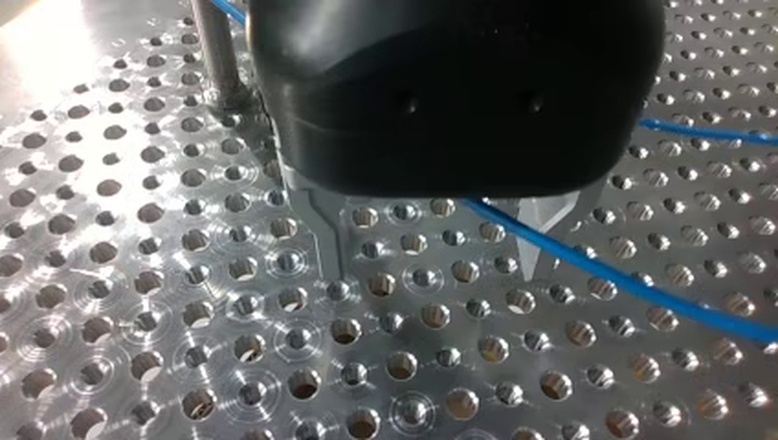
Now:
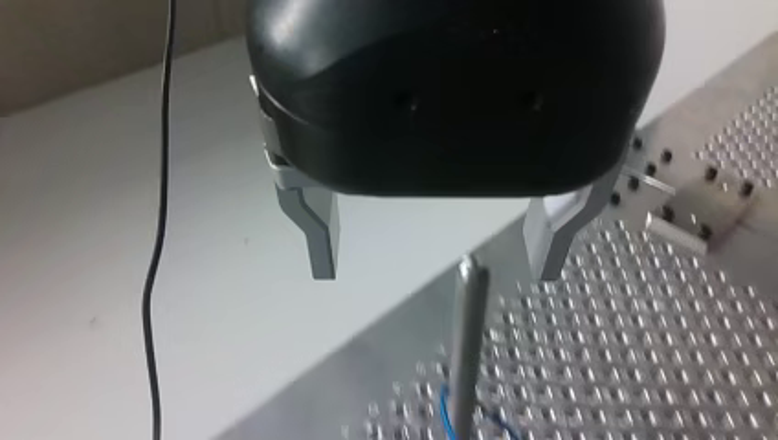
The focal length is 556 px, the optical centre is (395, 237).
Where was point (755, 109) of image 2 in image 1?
out of view
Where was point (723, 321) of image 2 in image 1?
out of view
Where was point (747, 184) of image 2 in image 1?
out of view
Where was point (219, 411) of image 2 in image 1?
out of view
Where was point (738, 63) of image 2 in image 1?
out of view
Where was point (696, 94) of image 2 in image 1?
out of view
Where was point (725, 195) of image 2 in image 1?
out of view
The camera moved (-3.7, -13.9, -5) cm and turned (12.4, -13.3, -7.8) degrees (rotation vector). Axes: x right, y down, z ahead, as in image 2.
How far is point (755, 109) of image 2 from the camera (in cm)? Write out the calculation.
Same point in image 1: out of view, so can't triangulate
Depth: about 57.8 cm
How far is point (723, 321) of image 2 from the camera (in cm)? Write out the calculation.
Same point in image 1: out of view, so can't triangulate
Depth: about 37.4 cm
